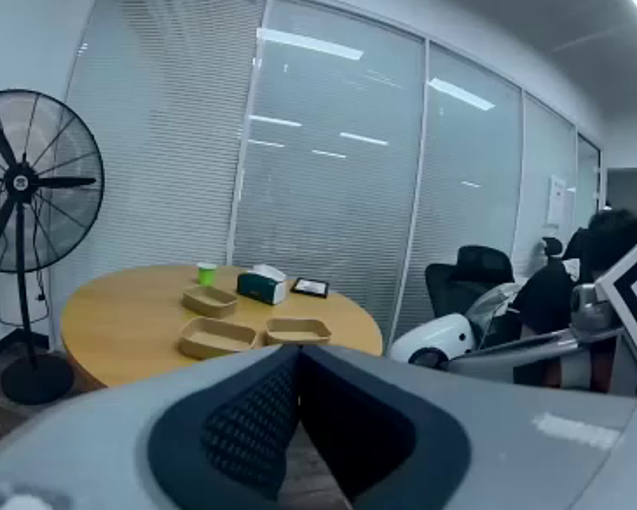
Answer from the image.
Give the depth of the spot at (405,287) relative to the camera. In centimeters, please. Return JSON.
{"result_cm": 174.0}
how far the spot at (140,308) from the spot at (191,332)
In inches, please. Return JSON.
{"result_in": 9.4}
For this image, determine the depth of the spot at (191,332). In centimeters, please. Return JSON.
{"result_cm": 58.3}
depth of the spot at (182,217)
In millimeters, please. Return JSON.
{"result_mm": 1271}
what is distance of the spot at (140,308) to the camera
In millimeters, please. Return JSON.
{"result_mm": 677}
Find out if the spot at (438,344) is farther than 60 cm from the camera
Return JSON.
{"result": true}
